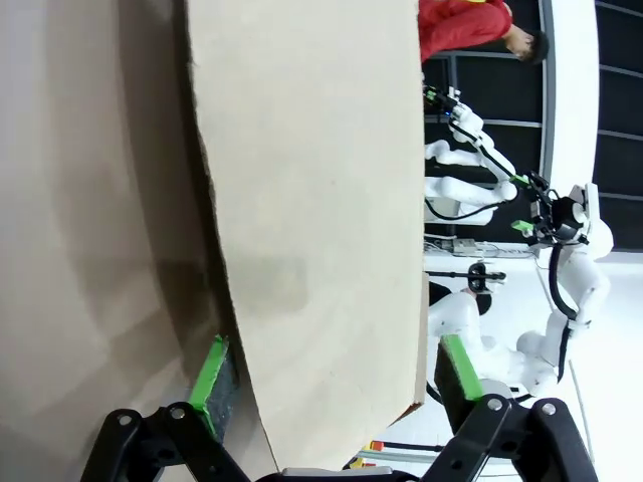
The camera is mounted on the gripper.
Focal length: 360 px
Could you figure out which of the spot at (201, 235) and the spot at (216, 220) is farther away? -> the spot at (201, 235)
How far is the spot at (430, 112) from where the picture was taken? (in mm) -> about 4458 millimetres
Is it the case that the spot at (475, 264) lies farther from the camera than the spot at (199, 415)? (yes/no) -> yes
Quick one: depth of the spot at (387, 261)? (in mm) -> about 188 millimetres
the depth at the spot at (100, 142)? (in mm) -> about 105 millimetres
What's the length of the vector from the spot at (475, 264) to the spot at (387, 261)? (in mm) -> about 1871 millimetres
